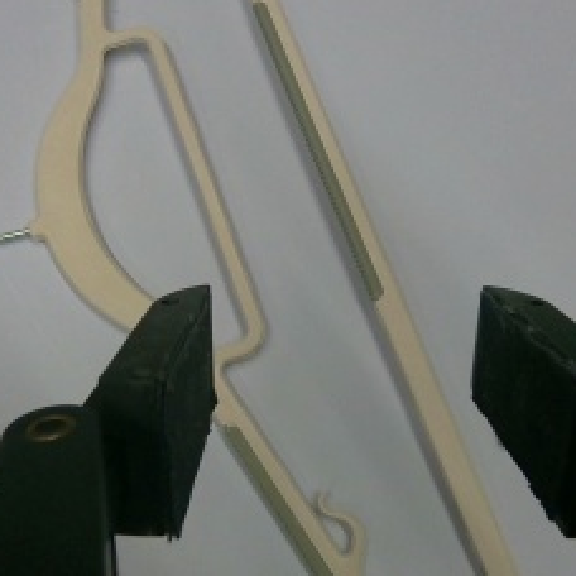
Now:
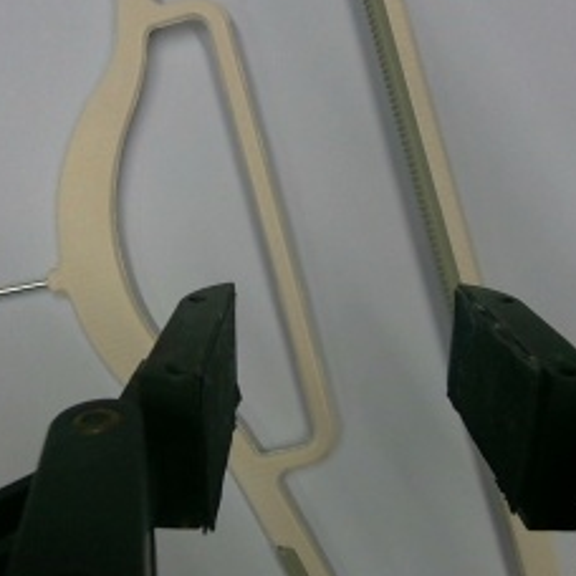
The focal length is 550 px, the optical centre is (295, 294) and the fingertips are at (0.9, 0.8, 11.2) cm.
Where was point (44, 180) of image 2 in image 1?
[24, 157]
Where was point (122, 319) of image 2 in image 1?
[91, 257]
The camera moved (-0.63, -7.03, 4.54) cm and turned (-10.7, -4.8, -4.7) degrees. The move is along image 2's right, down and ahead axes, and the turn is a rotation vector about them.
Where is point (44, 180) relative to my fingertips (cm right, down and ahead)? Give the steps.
In image 1: (24, 157)
Lens distortion: small
With the camera's turn undone = (24, 157) rotated by (10.7, 4.8, 4.7) degrees = (79, 28)
Disparity in y = 28 - 180 = -152 px
Pixels from centre = 28 - 294 = -266 px
Depth = (focal length * move down - pixels from centre * move ahead) / disparity = (550 * (-7.03) - (-266) * 4.54) / (-152) = (-3866.5 - (-1207.64)) / (-152) = -2658.86 / (-152) = 17.5 cm
Right of the camera = (x - centre x) * depth / focal length = (44 - 295) * 17.5 / 550 = -8.0 cm
Down from the camera = (y - centre y) * depth / focal length = (180 - 294) * 17.5 / 550 = -3.6 cm
Offset = (right, down, depth) - fingertips = (-8.0, -3.6, 17.5) - (0.9, 0.8, 11.2) = (-8.9, -4.4, 6.3) cm
Between the fingers? no
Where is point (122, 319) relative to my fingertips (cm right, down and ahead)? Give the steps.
In image 1: (91, 257)
Lens distortion: small
With the camera's turn undone = (91, 257) rotated by (10.7, 4.8, 4.7) degrees = (144, 139)
Disparity in y = 139 - 319 = -180 px
Pixels from centre = 139 - 294 = -155 px
Depth = (focal length * move down - pixels from centre * move ahead) / disparity = (550 * (-7.03) - (-155) * 4.54) / (-180) = (-3866.5 - (-703.7)) / (-180) = -3162.8 / (-180) = 17.6 cm
Right of the camera = (x - centre x) * depth / focal length = (122 - 295) * 17.6 / 550 = -5.5 cm
Down from the camera = (y - centre y) * depth / focal length = (319 - 294) * 17.6 / 550 = 0.8 cm
Offset = (right, down, depth) - fingertips = (-5.5, 0.8, 17.6) - (0.9, 0.8, 11.2) = (-6.4, 0.0, 6.4) cm
Between the fingers? no
